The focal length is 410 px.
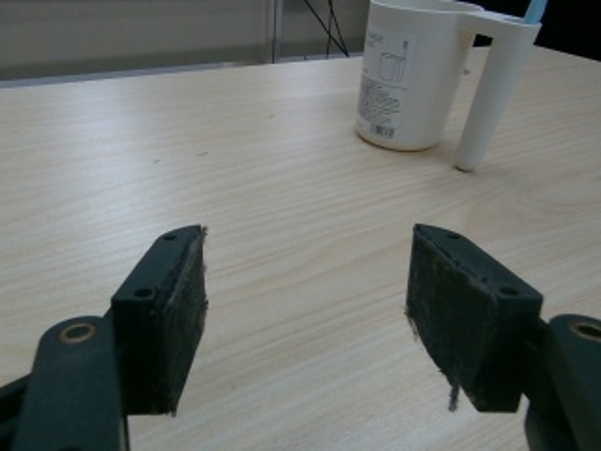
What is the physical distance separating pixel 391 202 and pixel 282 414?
15.2 centimetres

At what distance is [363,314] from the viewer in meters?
0.18

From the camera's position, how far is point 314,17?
159.2 cm

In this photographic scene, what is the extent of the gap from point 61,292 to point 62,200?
0.07 m

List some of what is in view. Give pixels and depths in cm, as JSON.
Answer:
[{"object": "mug", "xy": [412, 76], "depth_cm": 27.6}]

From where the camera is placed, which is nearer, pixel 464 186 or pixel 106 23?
pixel 464 186

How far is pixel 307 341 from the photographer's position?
0.527 feet

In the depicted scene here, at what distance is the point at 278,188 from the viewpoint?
0.25 meters

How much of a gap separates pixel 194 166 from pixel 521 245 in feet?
0.65

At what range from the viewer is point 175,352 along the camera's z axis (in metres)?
0.07

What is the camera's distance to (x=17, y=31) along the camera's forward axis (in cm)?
117.0

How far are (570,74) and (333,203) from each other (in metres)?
0.48

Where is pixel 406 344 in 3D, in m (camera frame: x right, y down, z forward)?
(0.042, 0.047, 0.165)

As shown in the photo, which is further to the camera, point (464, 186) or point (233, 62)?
point (233, 62)

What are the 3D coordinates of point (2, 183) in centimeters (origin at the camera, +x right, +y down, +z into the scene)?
(-17.4, -2.5, 22.5)

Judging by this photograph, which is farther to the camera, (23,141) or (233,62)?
(233,62)

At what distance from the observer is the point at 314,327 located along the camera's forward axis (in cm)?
16.6

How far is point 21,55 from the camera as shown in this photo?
47.63 inches
